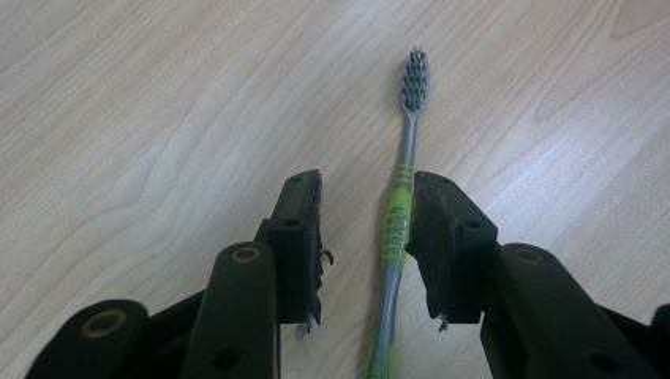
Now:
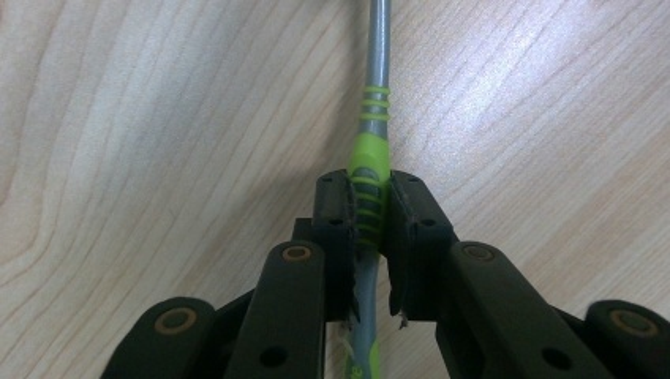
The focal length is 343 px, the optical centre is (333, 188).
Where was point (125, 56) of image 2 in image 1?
[255, 128]
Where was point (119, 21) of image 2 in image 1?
[257, 110]
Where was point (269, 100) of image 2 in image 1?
[335, 160]
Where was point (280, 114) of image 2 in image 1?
[341, 169]
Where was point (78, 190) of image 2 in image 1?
[205, 205]
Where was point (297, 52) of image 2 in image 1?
[356, 135]
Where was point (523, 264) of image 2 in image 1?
hidden
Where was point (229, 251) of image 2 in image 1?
hidden
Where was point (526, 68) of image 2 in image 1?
[497, 155]
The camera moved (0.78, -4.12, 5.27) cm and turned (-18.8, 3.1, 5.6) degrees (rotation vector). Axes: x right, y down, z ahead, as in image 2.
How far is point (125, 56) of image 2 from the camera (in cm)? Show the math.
Same point in image 1: (255, 128)
Lens distortion: small
Corrected for the turn = (255, 128) rotated by (18.8, -3.1, -5.6) degrees = (212, 9)
Parallax in x = 212 - 125 = 87 px
Pixels from centre = 212 - 333 = -121 px
Depth = (focal length · move right - pixels from centre · move ahead) / parallax = (343 · 0.78 - (-121) · 5.27) / 87 = (267.54 - (-637.67)) / 87 = 905.21 / 87 = 10.4 cm
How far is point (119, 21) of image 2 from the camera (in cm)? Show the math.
Same point in image 1: (257, 110)
Lens distortion: small
Corrected for the turn = (257, 110) rotated by (18.8, -3.1, -5.6) degrees = (210, -15)
Parallax in x = 210 - 119 = 91 px
Pixels from centre = 210 - 333 = -123 px
Depth = (focal length · move right - pixels from centre · move ahead) / parallax = (343 · 0.78 - (-123) · 5.27) / 91 = (267.54 - (-648.21)) / 91 = 915.75 / 91 = 10.1 cm
